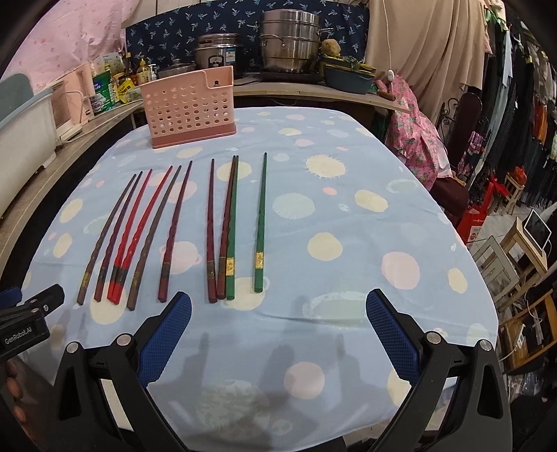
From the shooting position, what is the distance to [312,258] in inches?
8.00

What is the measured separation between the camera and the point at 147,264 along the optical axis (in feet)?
0.63

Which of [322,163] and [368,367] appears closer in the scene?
[368,367]

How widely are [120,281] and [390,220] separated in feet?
1.02

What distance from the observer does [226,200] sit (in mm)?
258

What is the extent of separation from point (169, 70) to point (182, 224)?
3.012 ft

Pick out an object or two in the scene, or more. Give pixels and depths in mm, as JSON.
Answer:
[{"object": "green basin", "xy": [348, 80], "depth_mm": 678}]

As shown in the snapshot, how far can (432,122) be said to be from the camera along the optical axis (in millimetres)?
982

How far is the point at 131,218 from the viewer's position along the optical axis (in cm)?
23.3

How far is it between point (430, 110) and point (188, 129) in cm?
139.5

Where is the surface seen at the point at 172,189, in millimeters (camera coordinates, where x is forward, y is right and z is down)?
(273, -151, -62)

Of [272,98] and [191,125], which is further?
[272,98]

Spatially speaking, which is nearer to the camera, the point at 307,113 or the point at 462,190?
the point at 307,113

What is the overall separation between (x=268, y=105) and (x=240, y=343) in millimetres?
782

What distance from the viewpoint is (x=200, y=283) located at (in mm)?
182

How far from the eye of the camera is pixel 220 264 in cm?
19.1

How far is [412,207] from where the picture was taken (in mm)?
260

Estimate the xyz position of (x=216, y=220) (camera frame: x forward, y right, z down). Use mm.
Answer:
(235, -71, -15)
